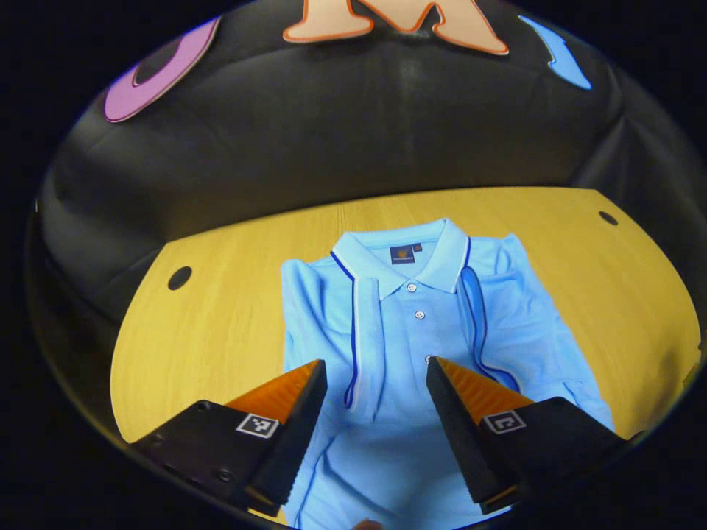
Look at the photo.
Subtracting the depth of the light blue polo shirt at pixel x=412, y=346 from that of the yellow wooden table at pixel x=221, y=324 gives 4.9 centimetres.
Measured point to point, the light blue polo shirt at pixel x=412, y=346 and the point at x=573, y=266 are 25.0 centimetres apart.
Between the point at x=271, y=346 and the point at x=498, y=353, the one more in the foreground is the point at x=498, y=353.
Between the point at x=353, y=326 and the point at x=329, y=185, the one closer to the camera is the point at x=353, y=326.
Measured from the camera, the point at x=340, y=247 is 27.6 centimetres away.
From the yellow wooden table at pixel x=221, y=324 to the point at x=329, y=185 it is 26.1 centimetres.
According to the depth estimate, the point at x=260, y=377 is 18.1 centimetres from the camera.
